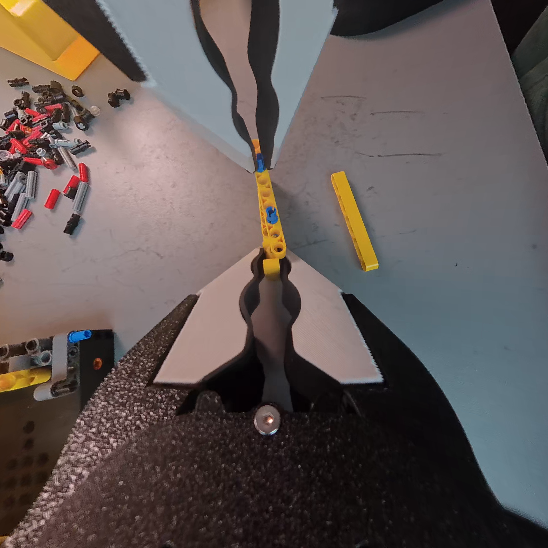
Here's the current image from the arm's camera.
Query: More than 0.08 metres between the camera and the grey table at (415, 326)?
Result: Yes.
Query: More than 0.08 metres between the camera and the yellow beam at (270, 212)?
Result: Yes.
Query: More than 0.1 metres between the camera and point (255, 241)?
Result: Yes.
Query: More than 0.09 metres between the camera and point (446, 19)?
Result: Yes.
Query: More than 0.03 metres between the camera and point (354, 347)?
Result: Yes.
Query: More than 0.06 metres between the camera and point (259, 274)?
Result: Yes.
